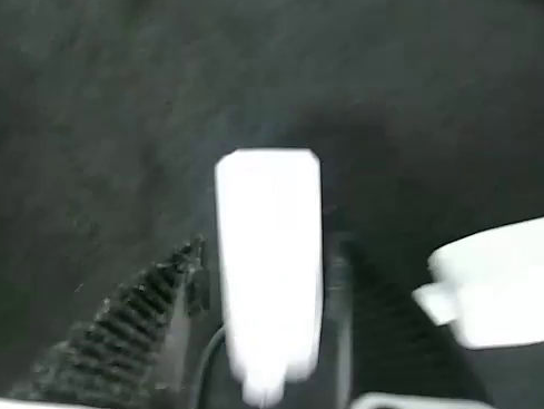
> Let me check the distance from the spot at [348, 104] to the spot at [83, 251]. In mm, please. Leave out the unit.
92
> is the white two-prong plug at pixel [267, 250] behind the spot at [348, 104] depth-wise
No
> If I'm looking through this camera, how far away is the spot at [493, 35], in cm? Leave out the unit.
13.3
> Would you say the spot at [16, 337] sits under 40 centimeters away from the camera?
Yes
